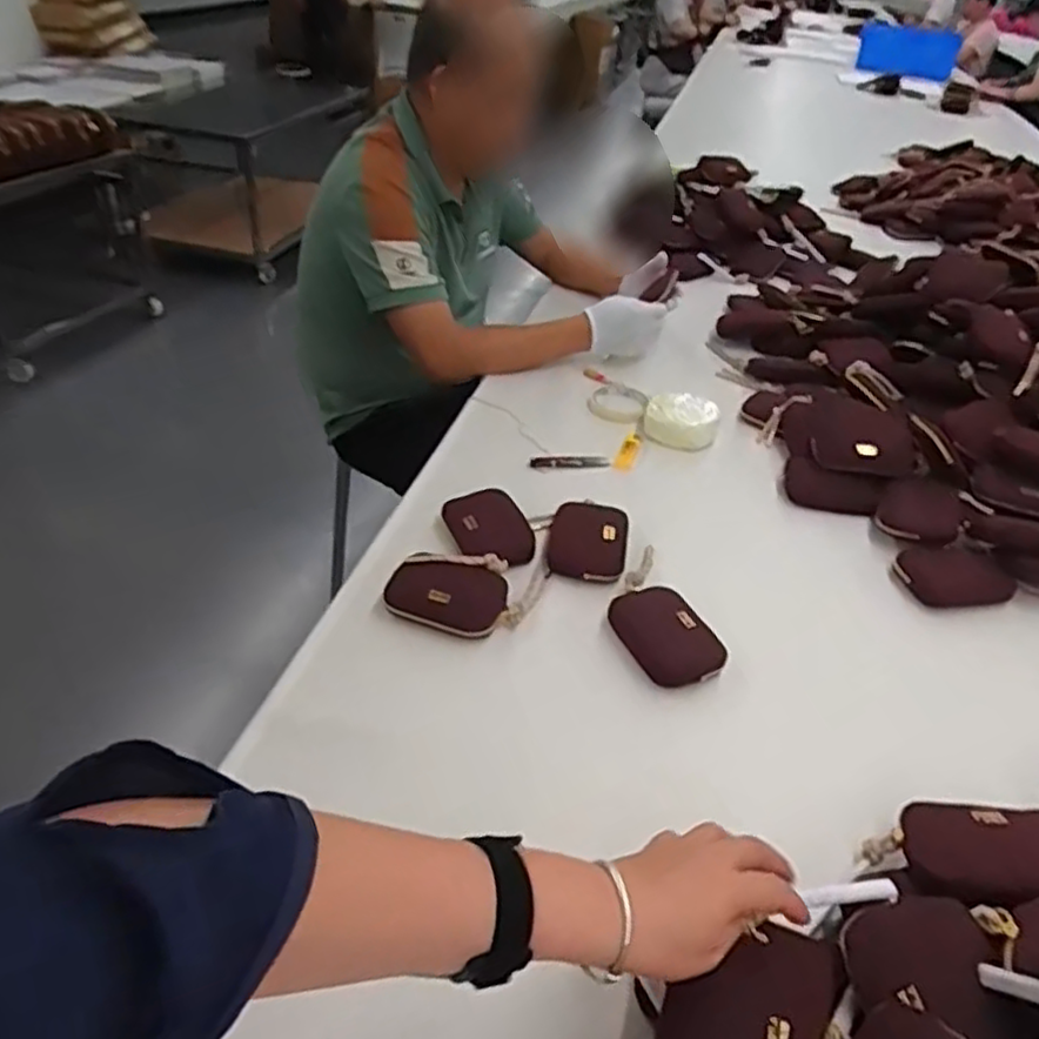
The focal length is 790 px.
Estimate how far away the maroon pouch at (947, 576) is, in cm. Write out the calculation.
Edges: (896, 576), (1011, 577)
Actual size ≈ 12.6 cm
Size in pixels = √((1011 − 896)² + (577 − 576)²) = 115 px
Distance from the camera = focal length × actual size / size in pixels = 790 × 12.6 / 115 = 86.6 cm
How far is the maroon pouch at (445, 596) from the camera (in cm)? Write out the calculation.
Edges: (383, 594), (508, 594)
Actual size ≈ 12.3 cm
Size in pixels = 508 − 383 = 125 px
Distance from the camera = focal length × actual size / size in pixels = 790 × 12.3 / 125 = 77.7 cm
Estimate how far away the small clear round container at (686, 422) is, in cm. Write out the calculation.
Edges: (642, 422), (719, 422)
Actual size ≈ 10.7 cm
Size in pixels = 719 − 642 = 77 px
Distance from the camera = focal length × actual size / size in pixels = 790 × 10.7 / 77 = 109.8 cm
